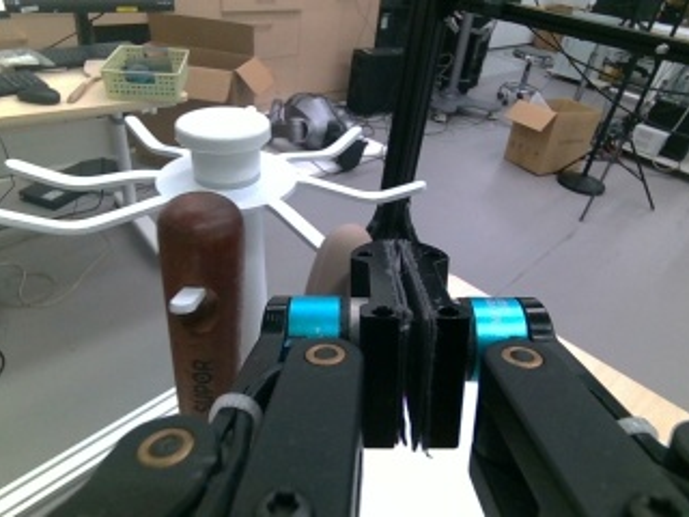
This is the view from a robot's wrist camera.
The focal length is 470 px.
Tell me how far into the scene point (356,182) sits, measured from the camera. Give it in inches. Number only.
97.0
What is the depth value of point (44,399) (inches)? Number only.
48.3
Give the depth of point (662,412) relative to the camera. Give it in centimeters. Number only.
63.4
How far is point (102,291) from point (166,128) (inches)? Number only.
39.4
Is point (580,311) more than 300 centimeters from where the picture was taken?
No
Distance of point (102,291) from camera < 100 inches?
Yes
